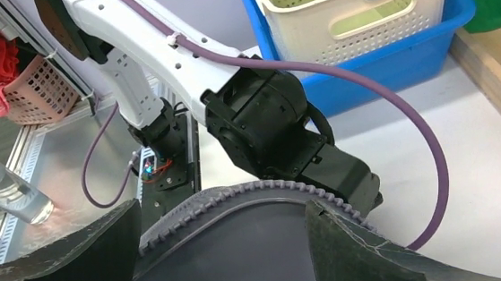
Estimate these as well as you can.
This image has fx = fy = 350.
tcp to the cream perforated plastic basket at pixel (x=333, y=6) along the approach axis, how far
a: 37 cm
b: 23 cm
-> a
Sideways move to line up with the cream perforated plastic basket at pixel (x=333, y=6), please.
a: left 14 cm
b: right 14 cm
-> b
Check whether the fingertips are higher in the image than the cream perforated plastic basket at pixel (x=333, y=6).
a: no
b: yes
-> a
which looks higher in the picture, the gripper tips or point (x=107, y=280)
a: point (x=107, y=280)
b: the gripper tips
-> b
